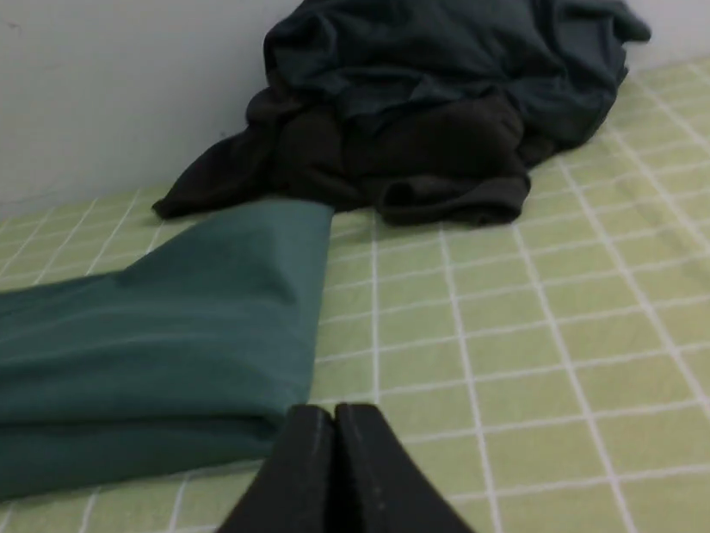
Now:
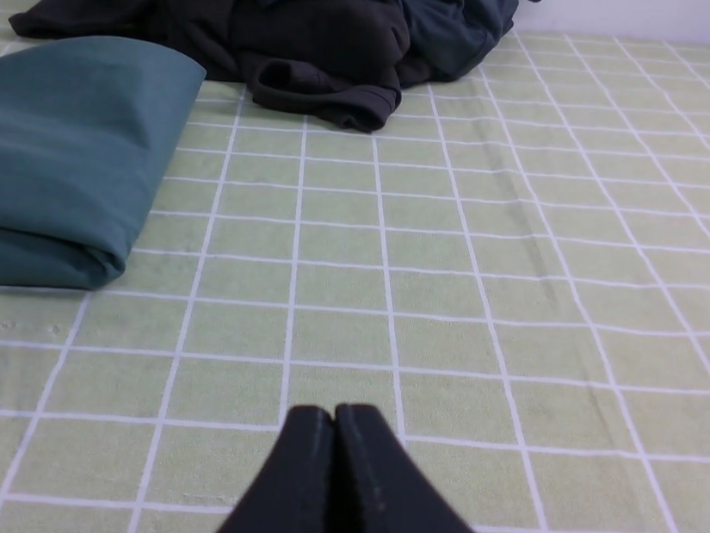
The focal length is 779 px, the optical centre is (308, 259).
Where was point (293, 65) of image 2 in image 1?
[413, 181]
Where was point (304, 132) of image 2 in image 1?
[442, 240]
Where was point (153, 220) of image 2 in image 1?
[320, 368]
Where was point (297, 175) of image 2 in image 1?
[447, 286]
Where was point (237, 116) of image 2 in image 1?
[373, 242]
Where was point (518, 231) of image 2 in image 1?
[704, 289]
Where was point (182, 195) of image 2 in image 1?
[340, 336]
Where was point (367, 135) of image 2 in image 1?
[507, 226]
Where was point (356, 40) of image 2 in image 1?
[472, 139]
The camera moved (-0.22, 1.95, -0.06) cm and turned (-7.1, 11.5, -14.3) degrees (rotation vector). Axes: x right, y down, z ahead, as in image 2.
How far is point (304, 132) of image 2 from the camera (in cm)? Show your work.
Match in image 1: (442, 240)
Lens distortion: small
Without the rotation = (442, 240) rotated by (7.1, -11.5, 14.3) degrees = (299, 159)
Disparity in y = 159 - 132 = 27 px
Pixels from centre = 159 - 259 = -100 px
Depth = (focal length * move down - pixels from centre * move ahead) / disparity = (779 * 1.95 - (-100) * (-0.06)) / 27 = (1519.05 - 6) / 27 = 1513.05 / 27 = 56.0 cm
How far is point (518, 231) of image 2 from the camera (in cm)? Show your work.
Match in image 1: (704, 289)
Lens distortion: small
Without the rotation = (704, 289) rotated by (7.1, -11.5, 14.3) degrees = (517, 265)
Disparity in y = 265 - 231 = 34 px
Pixels from centre = 265 - 259 = 6 px
Depth = (focal length * move down - pixels from centre * move ahead) / disparity = (779 * 1.95 - 6 * (-0.06)) / 34 = (1519.05 - (-0.36)) / 34 = 1519.41 / 34 = 44.7 cm
